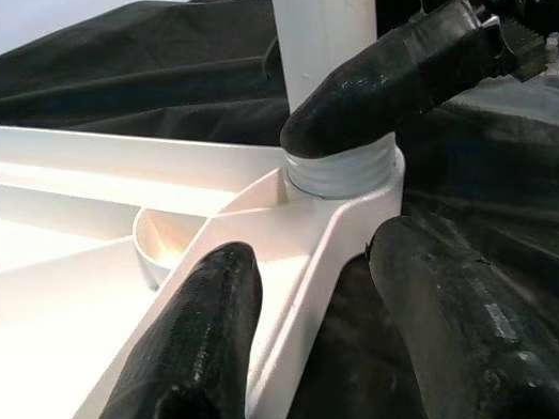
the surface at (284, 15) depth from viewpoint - 14.9 cm
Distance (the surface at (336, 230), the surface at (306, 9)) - 7.8 cm
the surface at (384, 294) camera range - 10.5 cm
